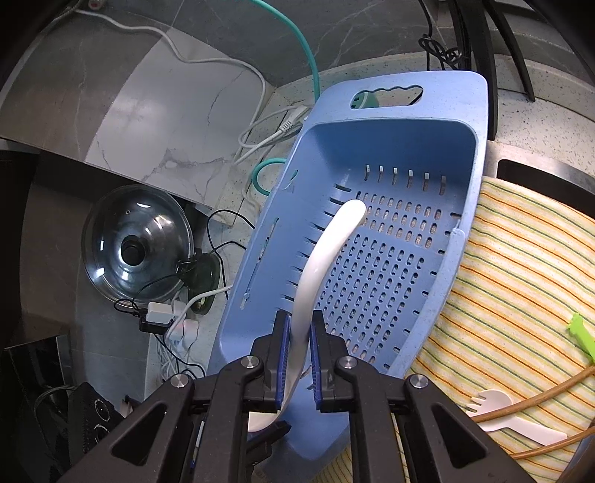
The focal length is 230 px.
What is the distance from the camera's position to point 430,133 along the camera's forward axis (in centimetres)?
13.0

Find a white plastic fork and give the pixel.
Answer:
(498, 398)

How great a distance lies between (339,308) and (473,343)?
135 millimetres

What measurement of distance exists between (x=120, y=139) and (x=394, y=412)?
1.482ft

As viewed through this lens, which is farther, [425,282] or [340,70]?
[340,70]

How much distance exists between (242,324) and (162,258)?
1.186ft

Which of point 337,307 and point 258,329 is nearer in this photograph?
point 337,307

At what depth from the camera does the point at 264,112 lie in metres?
0.393

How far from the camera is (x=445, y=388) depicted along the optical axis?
115 millimetres

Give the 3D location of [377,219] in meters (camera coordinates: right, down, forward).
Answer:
(0.078, -0.038, 0.217)

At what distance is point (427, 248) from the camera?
0.175m

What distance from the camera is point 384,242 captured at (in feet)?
0.674

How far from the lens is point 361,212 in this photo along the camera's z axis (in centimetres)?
9.5

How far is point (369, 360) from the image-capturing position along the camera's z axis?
186 millimetres

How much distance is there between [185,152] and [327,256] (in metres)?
0.372

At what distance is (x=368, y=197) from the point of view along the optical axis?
0.751 ft

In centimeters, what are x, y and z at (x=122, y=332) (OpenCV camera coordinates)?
(-57.0, 24.2, 55.0)

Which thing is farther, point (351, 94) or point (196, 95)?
point (196, 95)
